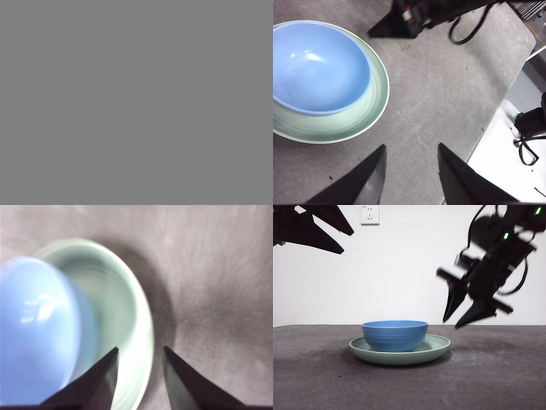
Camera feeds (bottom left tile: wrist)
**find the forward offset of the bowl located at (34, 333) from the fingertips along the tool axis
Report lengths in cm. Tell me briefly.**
8.7 centimetres from the fingertips.

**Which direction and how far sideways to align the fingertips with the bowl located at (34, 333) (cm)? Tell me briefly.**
Roughly 11.8 centimetres left for the bowl located at (34, 333).

